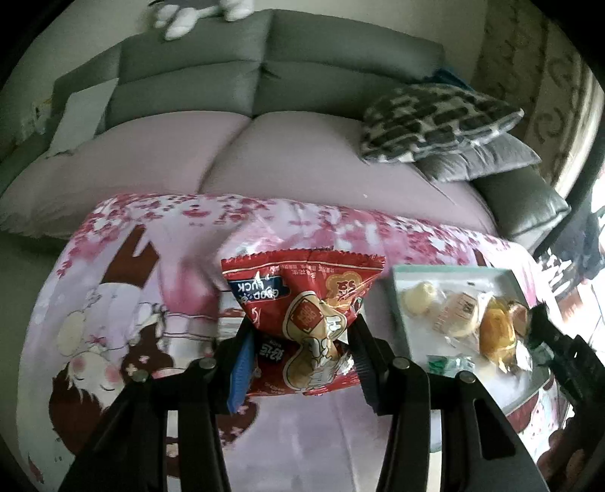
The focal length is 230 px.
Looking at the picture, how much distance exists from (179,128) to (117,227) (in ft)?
1.561

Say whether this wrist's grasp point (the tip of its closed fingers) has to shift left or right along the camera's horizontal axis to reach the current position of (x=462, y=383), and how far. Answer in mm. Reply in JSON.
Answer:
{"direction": "right", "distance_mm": 55}

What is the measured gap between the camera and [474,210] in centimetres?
45.6

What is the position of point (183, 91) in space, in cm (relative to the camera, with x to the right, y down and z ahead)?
(-47.5, -67.8, 65.9)

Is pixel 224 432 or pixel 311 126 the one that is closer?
pixel 224 432

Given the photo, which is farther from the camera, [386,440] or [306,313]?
[386,440]

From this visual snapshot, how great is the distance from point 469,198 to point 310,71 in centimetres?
70.8

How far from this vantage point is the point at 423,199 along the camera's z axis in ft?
1.422

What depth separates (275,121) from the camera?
64.4 cm

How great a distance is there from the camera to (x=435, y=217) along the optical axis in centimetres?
41.1

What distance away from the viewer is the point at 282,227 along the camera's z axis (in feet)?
1.099

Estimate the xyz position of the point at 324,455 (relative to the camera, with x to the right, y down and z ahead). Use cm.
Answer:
(2.2, 18.8, 16.5)

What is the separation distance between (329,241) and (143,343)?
279mm

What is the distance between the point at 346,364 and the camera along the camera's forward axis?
101mm

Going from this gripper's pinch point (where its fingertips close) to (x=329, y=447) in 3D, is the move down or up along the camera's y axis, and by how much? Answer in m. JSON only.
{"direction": "down", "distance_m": 0.147}

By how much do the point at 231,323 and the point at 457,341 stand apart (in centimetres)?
26.7

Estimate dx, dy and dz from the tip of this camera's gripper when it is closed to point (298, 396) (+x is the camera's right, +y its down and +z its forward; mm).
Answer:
(-2, 100, 72)

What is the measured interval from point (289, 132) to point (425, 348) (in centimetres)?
59.5

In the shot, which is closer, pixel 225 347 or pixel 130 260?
pixel 225 347

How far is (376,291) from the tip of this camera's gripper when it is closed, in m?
0.184

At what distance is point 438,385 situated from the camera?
2.46 inches

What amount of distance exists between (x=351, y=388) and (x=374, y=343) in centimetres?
16.1

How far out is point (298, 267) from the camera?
0.318ft

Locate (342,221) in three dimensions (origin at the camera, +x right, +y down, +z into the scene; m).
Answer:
(0.064, -0.062, 0.360)

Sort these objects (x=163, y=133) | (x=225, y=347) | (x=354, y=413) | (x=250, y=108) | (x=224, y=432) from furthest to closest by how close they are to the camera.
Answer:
1. (x=250, y=108)
2. (x=163, y=133)
3. (x=354, y=413)
4. (x=224, y=432)
5. (x=225, y=347)

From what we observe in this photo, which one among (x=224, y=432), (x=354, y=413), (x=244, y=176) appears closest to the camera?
(x=224, y=432)

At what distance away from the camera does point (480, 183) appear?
505mm
